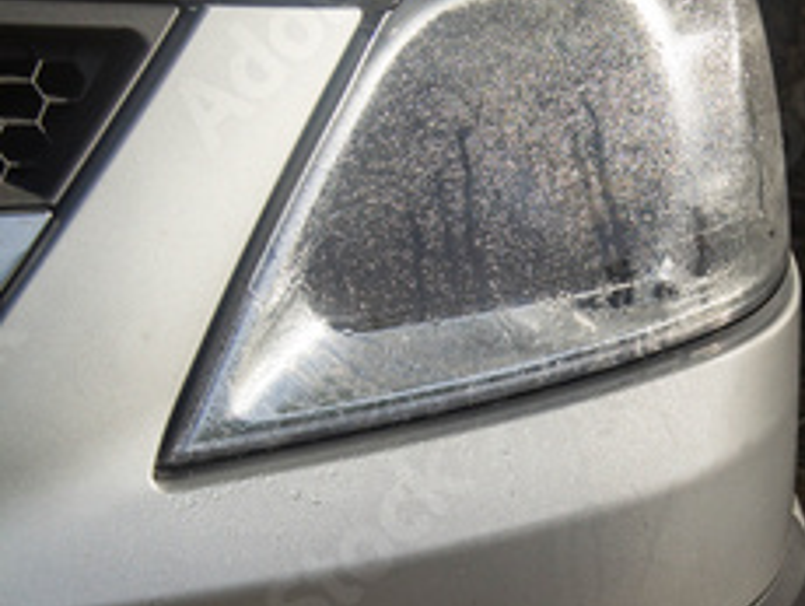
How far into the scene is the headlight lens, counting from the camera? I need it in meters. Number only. 1.66
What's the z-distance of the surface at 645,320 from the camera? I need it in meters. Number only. 1.68
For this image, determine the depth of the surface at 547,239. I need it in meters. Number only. 1.67
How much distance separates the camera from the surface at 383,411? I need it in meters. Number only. 1.59
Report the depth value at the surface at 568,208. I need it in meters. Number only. 1.68
